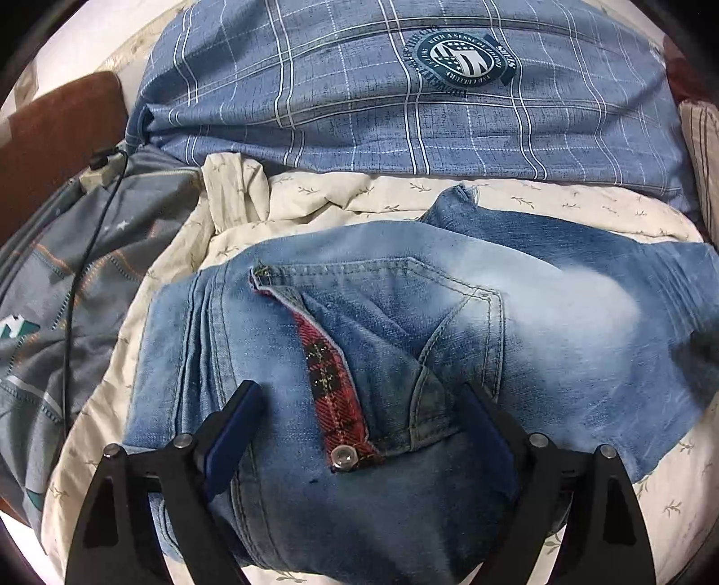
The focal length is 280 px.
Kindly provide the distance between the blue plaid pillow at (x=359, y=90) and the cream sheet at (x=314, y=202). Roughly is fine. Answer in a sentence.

I get 15 centimeters.

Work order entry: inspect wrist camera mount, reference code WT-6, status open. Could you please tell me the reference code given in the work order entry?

WT-6

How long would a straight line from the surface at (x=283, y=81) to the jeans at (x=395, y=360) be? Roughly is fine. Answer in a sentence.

They're about 37 centimeters apart.

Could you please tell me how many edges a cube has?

12 edges

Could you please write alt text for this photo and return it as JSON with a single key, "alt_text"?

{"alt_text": "A gripper's two dark jaws in front of crumpled blue denim on a cream patterned sheet, with other fabrics around it."}

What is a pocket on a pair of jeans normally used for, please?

Carrying small personal items

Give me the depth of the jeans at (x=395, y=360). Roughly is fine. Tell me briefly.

Close to 12 centimeters.

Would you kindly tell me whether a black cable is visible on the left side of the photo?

Yes, it is.

